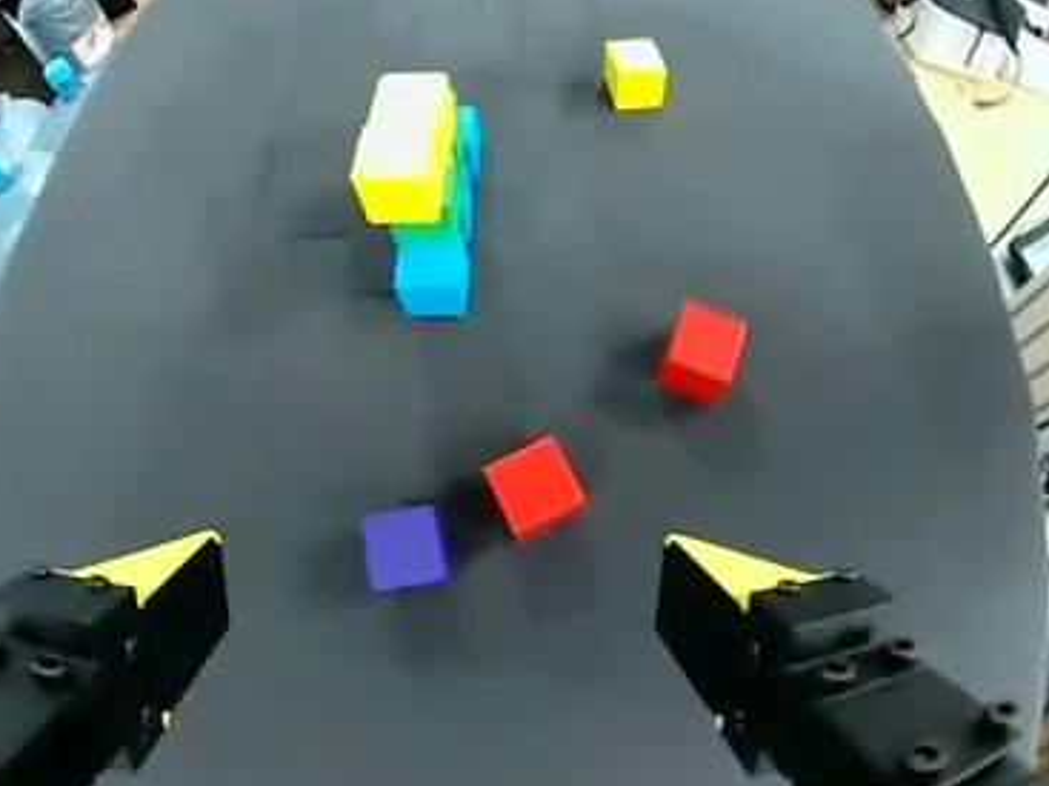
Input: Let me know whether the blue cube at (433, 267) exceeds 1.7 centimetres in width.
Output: yes
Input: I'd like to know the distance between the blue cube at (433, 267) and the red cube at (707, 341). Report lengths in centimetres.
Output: 12.6
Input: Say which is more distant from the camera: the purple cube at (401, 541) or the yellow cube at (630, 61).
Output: yellow cube
